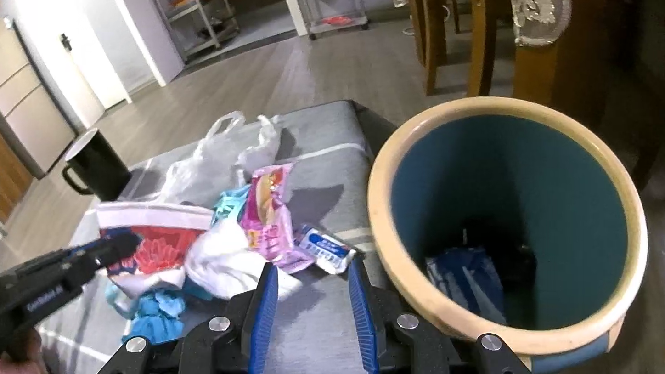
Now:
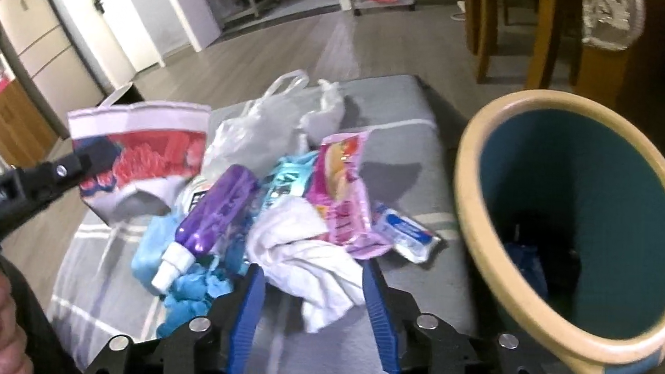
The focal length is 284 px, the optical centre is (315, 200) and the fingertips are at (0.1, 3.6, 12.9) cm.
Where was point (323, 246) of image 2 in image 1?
[252, 265]
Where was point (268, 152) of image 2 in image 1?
[213, 188]
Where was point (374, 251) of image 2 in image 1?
[298, 266]
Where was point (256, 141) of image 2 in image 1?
[201, 179]
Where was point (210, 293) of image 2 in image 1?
[163, 309]
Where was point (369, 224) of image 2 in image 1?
[292, 243]
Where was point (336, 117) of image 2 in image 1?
[271, 151]
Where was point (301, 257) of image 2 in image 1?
[235, 275]
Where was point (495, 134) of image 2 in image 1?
[414, 149]
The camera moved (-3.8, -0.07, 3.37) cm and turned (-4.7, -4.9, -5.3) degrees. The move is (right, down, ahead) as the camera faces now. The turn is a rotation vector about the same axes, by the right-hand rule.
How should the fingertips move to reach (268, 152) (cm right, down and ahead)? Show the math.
Match in image 1: (213, 188)
Lens distortion: too large to triangulate
Depth: about 24.7 cm
Right of the camera = (x - centre x) * depth / focal length = (268 - 315) * 24.7 / 284 = -4.1 cm
Down from the camera = (y - centre y) * depth / focal length = (152 - 200) * 24.7 / 284 = -4.2 cm
From the fingertips = (right, down, depth) - fingertips = (-4.1, -4.2, 24.7) - (0.1, 3.6, 12.9) = (-4.2, -7.8, 11.8) cm
If I closed now, would that point be between the fingertips? no
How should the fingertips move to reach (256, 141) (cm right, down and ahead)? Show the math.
Match in image 1: (201, 179)
Lens distortion: too large to triangulate
Depth: about 24.0 cm
Right of the camera: about -5.1 cm
Down from the camera: about -5.1 cm
From the fingertips = (right, down, depth) - fingertips = (-5.1, -5.1, 24.0) - (0.1, 3.6, 12.9) = (-5.2, -8.7, 11.1) cm
If I closed now, would that point be between the fingertips? no
